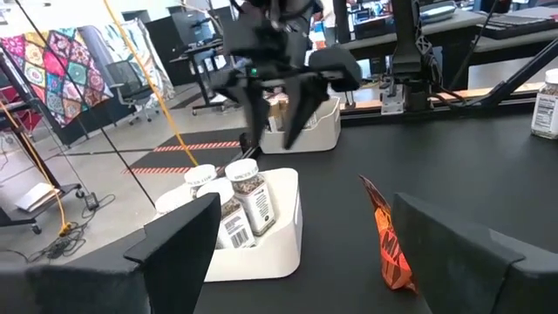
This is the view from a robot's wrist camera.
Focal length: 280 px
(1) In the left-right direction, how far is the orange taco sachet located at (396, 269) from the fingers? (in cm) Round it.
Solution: I'd say 10 centimeters right.
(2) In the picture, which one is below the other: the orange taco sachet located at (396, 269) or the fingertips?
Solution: In the picture, the orange taco sachet located at (396, 269) is below the fingertips.
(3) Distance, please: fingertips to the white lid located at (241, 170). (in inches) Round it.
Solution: Roughly 11 inches.
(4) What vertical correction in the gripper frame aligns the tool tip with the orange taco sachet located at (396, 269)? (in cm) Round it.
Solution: Shift 14 centimeters down.
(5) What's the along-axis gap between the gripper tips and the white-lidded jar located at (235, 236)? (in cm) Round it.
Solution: Roughly 21 centimeters.
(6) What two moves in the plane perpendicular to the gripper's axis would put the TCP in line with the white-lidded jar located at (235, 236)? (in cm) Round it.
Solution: Move the gripper 7 centimeters left and 16 centimeters down.
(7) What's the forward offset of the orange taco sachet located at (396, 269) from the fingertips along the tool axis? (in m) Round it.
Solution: 0.13 meters ahead.
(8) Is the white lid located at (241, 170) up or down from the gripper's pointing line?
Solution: To aim directly at the white lid located at (241, 170), the end effector must shift, in its own frame, down.
